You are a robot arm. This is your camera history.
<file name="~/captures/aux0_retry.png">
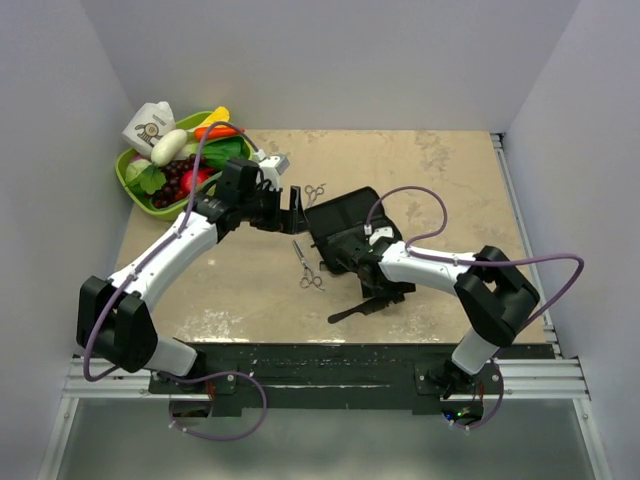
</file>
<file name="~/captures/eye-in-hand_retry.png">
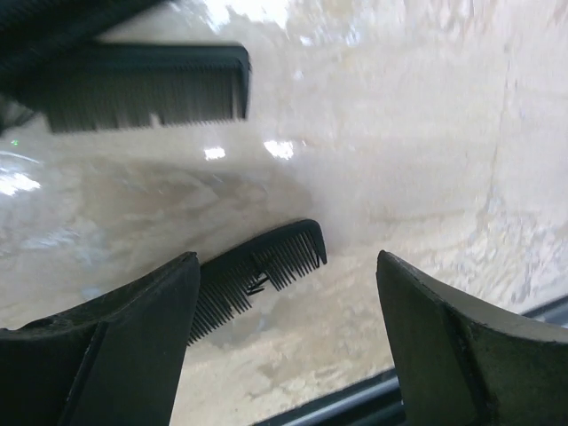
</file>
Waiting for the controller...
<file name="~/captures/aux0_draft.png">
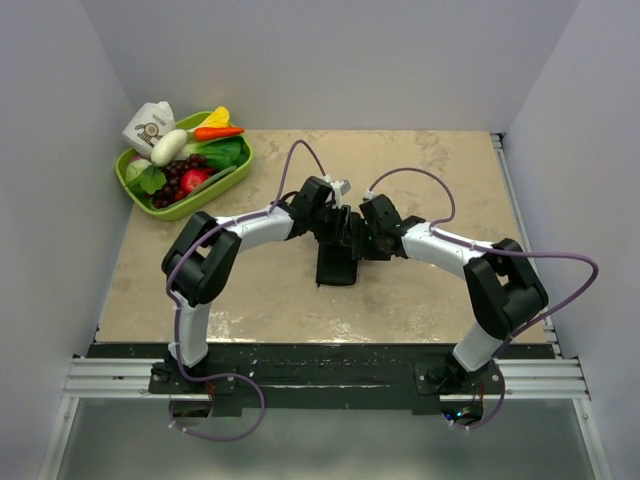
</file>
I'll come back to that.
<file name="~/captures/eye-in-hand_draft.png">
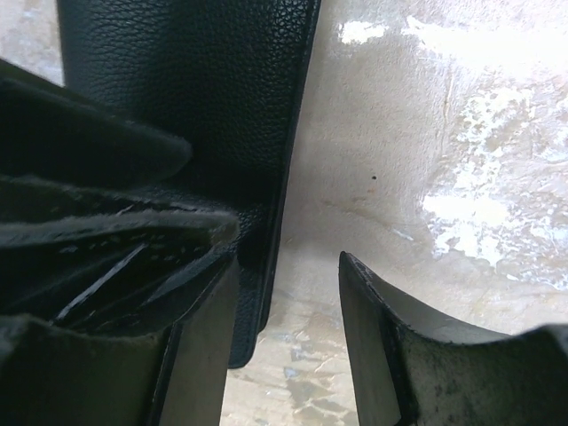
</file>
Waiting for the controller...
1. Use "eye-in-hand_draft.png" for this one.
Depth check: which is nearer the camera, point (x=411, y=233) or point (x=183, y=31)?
point (x=183, y=31)
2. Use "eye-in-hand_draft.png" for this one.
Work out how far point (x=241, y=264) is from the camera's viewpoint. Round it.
16 centimeters
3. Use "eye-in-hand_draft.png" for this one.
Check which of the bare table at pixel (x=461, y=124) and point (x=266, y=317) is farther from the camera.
point (x=266, y=317)
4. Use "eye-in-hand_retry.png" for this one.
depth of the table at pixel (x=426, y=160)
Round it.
18 centimeters
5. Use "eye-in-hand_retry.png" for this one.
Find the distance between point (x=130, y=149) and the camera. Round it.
13 centimeters
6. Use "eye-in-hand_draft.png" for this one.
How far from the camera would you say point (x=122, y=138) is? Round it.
11 centimeters
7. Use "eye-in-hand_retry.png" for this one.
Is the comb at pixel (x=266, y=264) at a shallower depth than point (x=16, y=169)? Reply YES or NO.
NO
